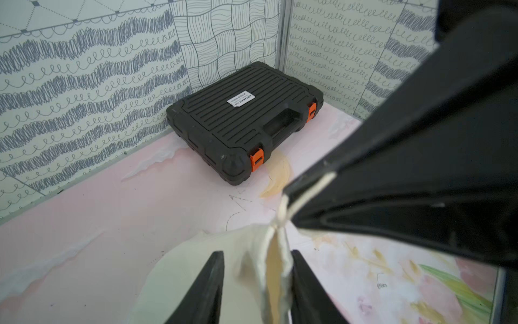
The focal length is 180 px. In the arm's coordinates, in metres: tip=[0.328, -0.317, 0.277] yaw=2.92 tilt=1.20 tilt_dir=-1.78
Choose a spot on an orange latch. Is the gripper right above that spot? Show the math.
Orange latch: pixel (258, 158)
Spot straight below the gripper: (260, 309)
Gap right in the image ≈ 0.001 m
Gap up in the image ≈ 0.245 m
Image right, in the arm's axes = (cos(yaw), sin(yaw)) = (cos(2.92), sin(2.92)) = (-0.976, 0.220)
Image up, in the arm's axes = (-sin(yaw), cos(yaw)) = (-0.220, -0.976)
Move = gap right · image right + gap up · image up = 0.001 · (-0.976, 0.220) + 0.245 · (-0.220, -0.976) = (-0.055, -0.239) m
New position = tip + move = (0.328, -0.317) + (-0.055, -0.239) = (0.273, -0.556) m
Length of the move = √((-0.055)² + (-0.239)²) = 0.245 m
Lined up (within 0.02 m)? 0.245 ≥ 0.02, so no
